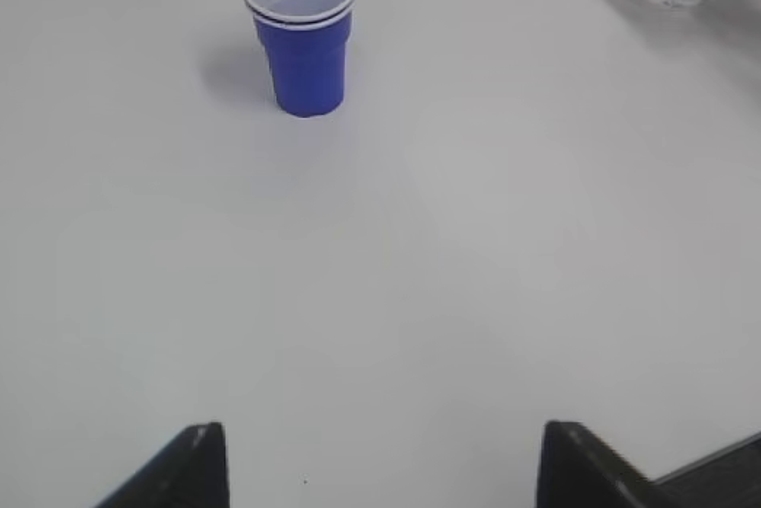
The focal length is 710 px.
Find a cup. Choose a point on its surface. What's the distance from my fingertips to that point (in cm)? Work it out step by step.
Where the fingertips would meet: pixel (381, 474), depth: about 12.0 cm
Cup: pixel (300, 42), depth: about 44.7 cm
Ahead = object depth - fingertip depth = 44.7 - 12.0 = 32.7 cm
Right of the fingertips: about -4.4 cm
Down from the fingertips: about -18.3 cm
Distance = sqrt(ahead^2 + right^2 + down^2) = sqrt(32.7^2 + (-4.4)^2 + (-18.3)^2) = 37.7 cm
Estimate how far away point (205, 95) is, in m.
0.52
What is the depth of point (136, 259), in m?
0.44
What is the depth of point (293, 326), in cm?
41.0
